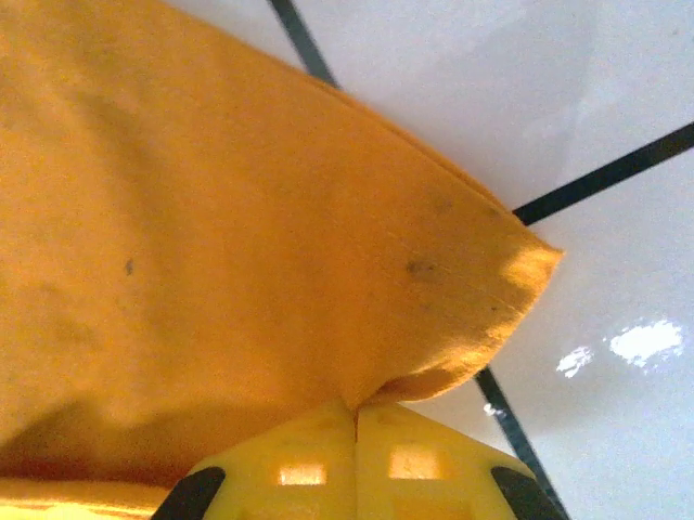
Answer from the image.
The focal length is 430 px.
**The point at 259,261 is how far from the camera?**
About 8.9 centimetres from the camera.

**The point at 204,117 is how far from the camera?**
About 8.5 centimetres from the camera.

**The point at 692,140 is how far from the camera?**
About 7.0 centimetres from the camera.

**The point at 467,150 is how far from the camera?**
About 7.8 centimetres from the camera.

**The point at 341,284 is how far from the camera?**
About 8.7 centimetres from the camera.

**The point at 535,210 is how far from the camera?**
About 7.8 centimetres from the camera.

